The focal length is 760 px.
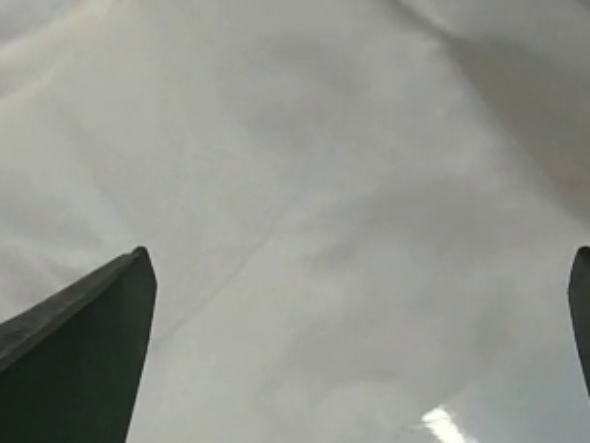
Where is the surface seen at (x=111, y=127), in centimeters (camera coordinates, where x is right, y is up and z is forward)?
(-7.2, 3.8, 30.8)

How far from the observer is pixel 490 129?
0.216 metres

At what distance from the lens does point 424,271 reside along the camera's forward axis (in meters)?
0.245

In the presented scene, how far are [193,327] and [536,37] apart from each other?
185 millimetres

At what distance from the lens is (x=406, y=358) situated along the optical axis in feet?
0.859

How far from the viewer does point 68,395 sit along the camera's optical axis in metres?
0.112

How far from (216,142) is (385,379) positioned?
104 millimetres

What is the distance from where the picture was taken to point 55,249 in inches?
13.97

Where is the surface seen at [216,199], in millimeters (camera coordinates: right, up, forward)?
(-29, 9, 287)

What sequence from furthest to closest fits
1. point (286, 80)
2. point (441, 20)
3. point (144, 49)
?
point (144, 49) → point (286, 80) → point (441, 20)

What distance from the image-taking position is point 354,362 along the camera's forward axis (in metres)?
0.276

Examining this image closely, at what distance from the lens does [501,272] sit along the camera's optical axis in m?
0.230

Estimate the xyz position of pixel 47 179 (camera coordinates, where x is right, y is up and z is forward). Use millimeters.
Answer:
(-107, 19, 342)

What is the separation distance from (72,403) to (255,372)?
19.6cm

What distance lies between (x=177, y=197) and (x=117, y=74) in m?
0.052

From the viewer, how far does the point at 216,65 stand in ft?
0.872

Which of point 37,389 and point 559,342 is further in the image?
point 559,342

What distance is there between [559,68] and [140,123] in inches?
6.46

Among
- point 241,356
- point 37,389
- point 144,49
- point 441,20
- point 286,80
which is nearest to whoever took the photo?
point 37,389

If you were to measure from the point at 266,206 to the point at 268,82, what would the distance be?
4.6 centimetres

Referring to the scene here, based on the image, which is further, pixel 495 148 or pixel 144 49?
pixel 144 49

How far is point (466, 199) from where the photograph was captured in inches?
8.97

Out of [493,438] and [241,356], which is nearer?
[493,438]
